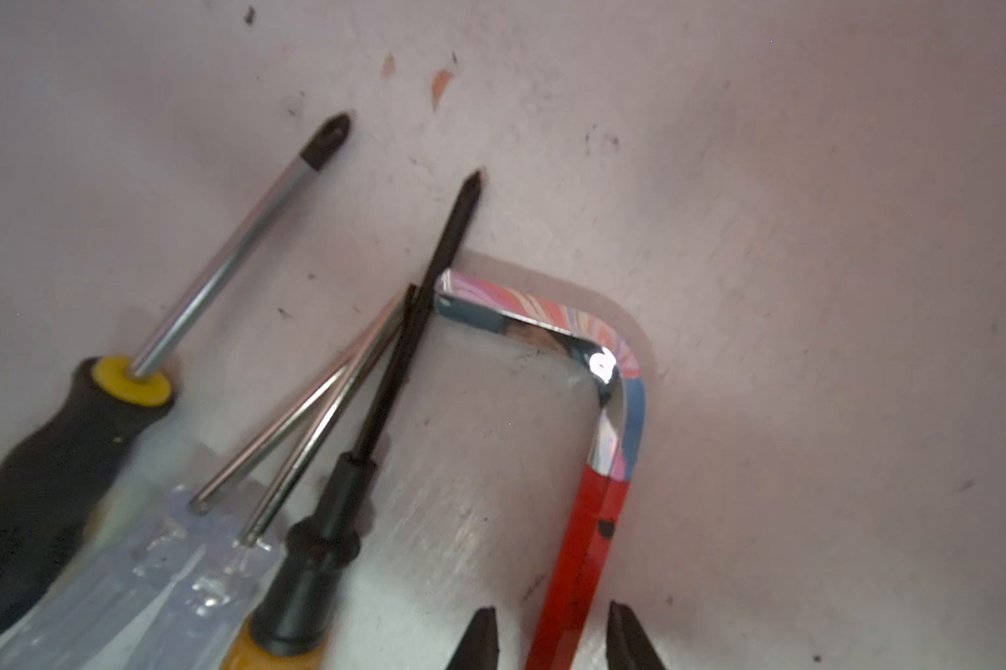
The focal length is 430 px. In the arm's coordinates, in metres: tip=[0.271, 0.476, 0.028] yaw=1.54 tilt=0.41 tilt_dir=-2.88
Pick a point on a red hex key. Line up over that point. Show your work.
Red hex key: pixel (571, 554)
Going straight down, the gripper lands at: (544, 614)
Gap right in the picture ≈ 0.007 m
Gap up in the picture ≈ 0.014 m
Picture right, in the arm's axes = (cos(yaw), sin(yaw)) = (cos(1.54), sin(1.54)) = (0.031, 1.000)
Picture up, in the arm's axes = (-sin(yaw), cos(yaw)) = (-1.000, 0.031)
Move = gap right * picture right + gap up * picture up = 0.007 * (0.031, 1.000) + 0.014 * (-1.000, 0.031) = (-0.014, 0.007) m
New position = tip + move = (0.271, 0.476) + (-0.014, 0.007) = (0.257, 0.483) m
Distance to move = sqrt((-0.014)^2 + 0.007^2) = 0.016 m
Already lined up (within 0.02 m)? 0.016 < 0.02, so yes
